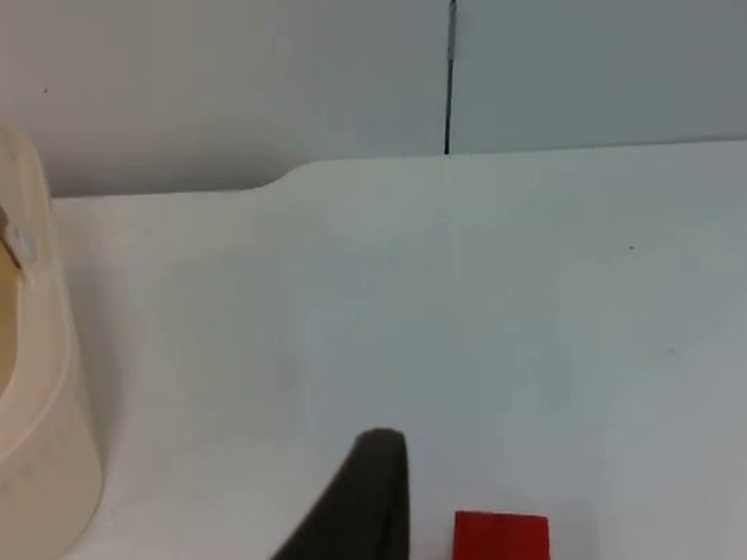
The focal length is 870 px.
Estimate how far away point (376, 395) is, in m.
0.55
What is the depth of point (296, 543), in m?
0.09
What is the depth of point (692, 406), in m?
0.55
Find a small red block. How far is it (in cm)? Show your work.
Pixel: (500, 546)
Edge pixels: (453, 541), (549, 541)
Size in the image = 549 - 453 = 96 px
Real size ~ 4.9 cm
Depth = focal length * real size / size in the image = 870 * 4.9 / 96 = 44.4 cm
